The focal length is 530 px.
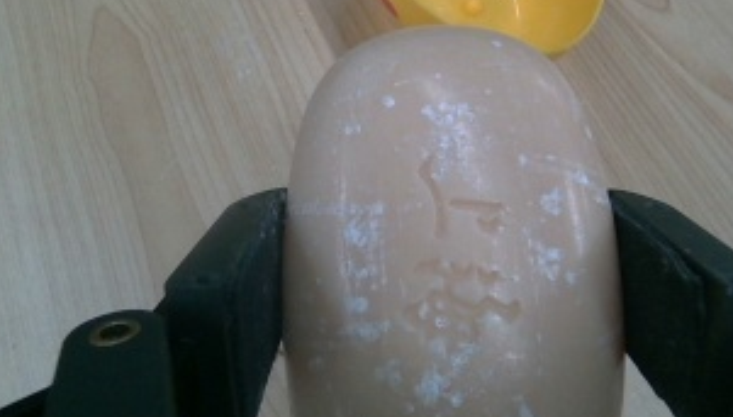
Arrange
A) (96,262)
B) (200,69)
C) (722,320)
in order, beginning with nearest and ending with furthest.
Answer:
(722,320) < (96,262) < (200,69)

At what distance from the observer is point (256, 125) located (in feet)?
0.675

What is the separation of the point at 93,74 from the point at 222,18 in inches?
2.19

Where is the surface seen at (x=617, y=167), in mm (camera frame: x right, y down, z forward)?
(95, -16, 194)

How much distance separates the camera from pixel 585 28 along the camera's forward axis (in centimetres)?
15.7

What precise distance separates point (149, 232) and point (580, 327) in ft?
0.535

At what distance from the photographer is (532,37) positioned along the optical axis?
17.5 cm

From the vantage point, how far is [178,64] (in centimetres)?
21.6

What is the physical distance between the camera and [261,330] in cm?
7.7

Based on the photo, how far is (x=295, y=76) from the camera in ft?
0.696

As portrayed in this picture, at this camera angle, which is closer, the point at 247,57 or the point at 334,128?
the point at 334,128

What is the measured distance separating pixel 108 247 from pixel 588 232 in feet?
0.563

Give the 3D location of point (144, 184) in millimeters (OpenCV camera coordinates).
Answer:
(-81, -9, 200)

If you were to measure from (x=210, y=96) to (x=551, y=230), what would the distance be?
17.1 cm

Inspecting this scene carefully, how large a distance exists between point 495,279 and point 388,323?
0.050 ft

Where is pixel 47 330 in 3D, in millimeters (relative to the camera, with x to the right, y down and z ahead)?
(-106, 41, 184)

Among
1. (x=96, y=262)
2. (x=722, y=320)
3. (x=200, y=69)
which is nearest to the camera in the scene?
(x=722, y=320)

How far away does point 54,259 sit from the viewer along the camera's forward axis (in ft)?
0.631

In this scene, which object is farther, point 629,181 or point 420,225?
point 629,181

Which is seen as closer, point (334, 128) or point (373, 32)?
point (334, 128)

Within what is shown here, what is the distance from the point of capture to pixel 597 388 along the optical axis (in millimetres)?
70

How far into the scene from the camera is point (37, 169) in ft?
0.671

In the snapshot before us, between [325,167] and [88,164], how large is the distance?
160 millimetres
